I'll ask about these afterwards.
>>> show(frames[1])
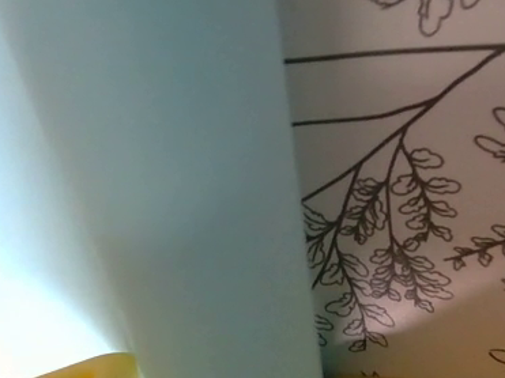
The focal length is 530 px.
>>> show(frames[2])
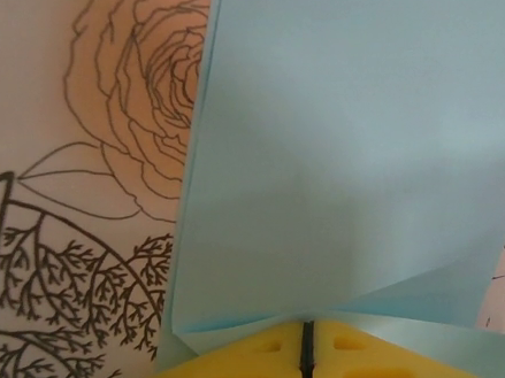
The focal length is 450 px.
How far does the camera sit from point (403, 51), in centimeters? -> 7.9cm
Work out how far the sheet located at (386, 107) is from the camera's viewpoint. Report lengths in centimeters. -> 8.2cm
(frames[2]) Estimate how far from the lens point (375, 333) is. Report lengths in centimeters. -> 10.0cm
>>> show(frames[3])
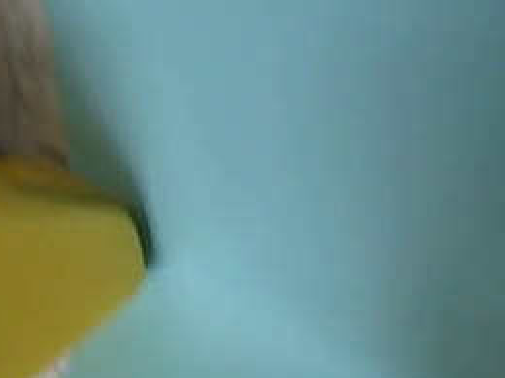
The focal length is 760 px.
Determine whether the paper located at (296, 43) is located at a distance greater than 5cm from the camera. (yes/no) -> Yes
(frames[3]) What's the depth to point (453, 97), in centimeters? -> 8.9cm
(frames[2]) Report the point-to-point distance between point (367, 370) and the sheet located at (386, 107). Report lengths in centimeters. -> 4.6cm
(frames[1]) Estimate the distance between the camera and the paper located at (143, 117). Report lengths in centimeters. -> 6.8cm
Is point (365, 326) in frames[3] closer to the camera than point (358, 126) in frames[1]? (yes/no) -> No
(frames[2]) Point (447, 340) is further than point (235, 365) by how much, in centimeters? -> 3.8cm
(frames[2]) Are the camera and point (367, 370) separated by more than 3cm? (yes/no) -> Yes
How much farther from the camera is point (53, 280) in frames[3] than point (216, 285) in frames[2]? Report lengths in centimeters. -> 4.4cm
